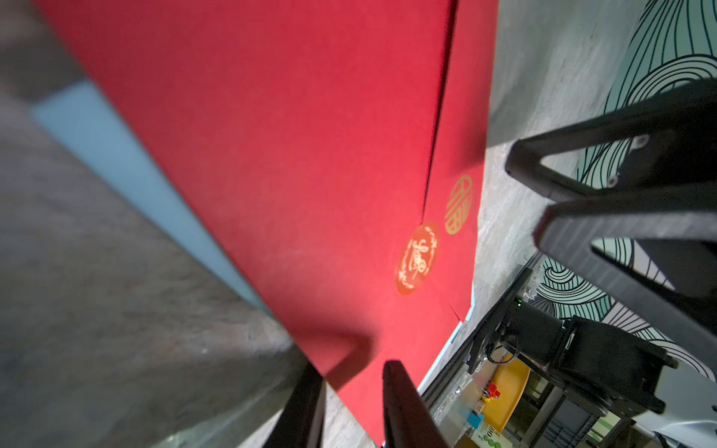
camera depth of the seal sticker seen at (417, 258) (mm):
119
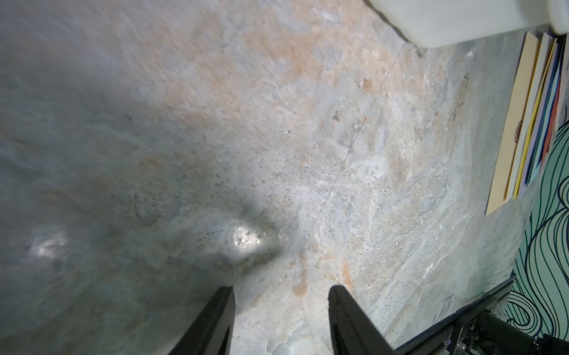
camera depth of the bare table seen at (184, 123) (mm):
75
